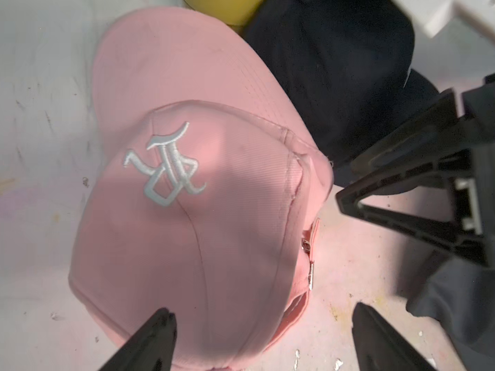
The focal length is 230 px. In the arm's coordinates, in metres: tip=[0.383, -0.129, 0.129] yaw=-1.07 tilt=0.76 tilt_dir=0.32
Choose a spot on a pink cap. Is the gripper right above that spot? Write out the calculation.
Pink cap: at (209, 195)
Spot straight below the gripper: (241, 277)
Error right in the picture ≈ -0.027 m
Error up in the picture ≈ 0.051 m
Picture right, in the arm's axes = (cos(yaw), sin(yaw)) = (cos(-1.07), sin(-1.07)) = (0.480, -0.877)
Picture up, in the arm's axes = (-sin(yaw), cos(yaw)) = (0.877, 0.480)
Move = error right × picture right + error up × picture up = -0.027 × (0.480, -0.877) + 0.051 × (0.877, 0.480) = (0.032, 0.048) m
Target = tip + move = (0.383, -0.129) + (0.032, 0.048) = (0.415, -0.081) m
Distance to move = √(0.032² + 0.048²) = 0.058 m
Lined up (within 0.02 m)? 0.058 ≥ 0.02, so no
